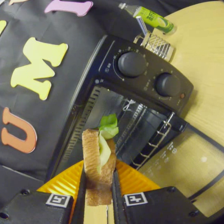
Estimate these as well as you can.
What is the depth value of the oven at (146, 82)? About 133 millimeters.
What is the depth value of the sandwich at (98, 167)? About 107 millimeters.
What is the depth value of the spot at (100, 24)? About 458 millimeters.
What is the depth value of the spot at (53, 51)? About 487 millimeters.
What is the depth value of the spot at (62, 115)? About 573 millimeters.
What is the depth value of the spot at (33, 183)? About 629 millimeters.
